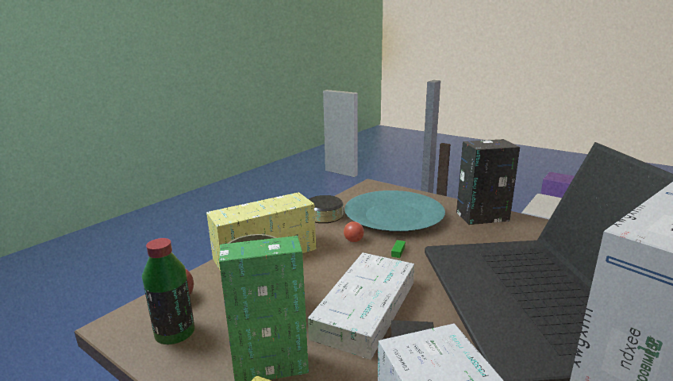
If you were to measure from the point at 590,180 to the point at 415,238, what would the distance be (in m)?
0.322

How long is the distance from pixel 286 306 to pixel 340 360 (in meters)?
0.122

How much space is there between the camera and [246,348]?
51.2cm

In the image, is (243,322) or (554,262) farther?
(554,262)

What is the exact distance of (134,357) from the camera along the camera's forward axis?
57.6cm

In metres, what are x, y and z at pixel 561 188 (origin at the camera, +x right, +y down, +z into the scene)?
(1.301, -0.011, 2.545)

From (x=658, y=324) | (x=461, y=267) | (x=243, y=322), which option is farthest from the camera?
(x=461, y=267)

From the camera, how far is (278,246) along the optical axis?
494 millimetres

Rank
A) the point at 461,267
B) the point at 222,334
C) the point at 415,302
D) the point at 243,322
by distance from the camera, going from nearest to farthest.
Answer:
1. the point at 243,322
2. the point at 222,334
3. the point at 415,302
4. the point at 461,267

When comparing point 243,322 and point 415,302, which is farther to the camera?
point 415,302

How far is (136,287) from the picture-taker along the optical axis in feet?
7.798

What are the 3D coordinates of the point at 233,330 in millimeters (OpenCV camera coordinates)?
(-117, 159, 500)

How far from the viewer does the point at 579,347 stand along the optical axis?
267 mm

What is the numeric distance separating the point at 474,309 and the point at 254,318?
0.327 m

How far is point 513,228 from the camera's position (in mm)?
908

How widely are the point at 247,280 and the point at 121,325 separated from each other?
0.283 m

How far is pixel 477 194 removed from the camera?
2.960 feet

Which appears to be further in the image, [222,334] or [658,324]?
[222,334]

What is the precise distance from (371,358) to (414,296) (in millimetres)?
158

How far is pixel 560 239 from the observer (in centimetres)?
77.6

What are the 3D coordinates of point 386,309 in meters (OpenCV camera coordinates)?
(0.069, 0.162, 0.602)

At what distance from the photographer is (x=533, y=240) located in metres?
0.859

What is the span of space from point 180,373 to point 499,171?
681mm
